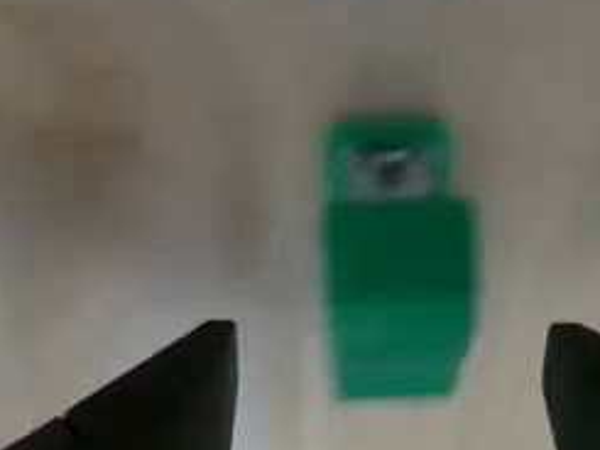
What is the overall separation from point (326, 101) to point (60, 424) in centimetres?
5.2

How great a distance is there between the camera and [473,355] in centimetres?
12.9

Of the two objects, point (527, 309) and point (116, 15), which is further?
point (527, 309)

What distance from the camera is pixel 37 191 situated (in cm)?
11.1

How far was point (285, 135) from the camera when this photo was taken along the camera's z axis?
0.347 ft

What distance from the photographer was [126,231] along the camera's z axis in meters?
0.115

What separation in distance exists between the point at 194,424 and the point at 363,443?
66 mm

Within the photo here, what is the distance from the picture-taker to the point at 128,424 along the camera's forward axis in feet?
0.240

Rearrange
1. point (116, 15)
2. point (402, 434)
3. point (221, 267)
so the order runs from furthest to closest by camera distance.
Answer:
point (402, 434), point (221, 267), point (116, 15)

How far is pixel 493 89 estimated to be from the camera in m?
0.102

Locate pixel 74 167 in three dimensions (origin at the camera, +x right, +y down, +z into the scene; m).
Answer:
(-0.031, -0.008, 0.108)

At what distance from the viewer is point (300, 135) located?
0.106 meters

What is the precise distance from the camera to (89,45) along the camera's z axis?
0.098 meters

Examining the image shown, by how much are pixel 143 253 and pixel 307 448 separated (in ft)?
0.164

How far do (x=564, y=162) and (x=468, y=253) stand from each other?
0.021 metres

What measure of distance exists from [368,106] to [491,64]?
0.054 ft

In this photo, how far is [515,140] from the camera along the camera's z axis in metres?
0.106

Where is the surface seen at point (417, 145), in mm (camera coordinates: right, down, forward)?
(15, -10, 104)

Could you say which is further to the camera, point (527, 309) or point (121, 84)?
point (527, 309)

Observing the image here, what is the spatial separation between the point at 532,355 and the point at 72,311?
0.074 m

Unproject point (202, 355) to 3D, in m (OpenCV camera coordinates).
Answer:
(-0.011, 0.015, 0.091)

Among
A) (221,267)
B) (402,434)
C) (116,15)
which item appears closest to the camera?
(116,15)

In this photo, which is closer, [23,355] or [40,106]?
[40,106]
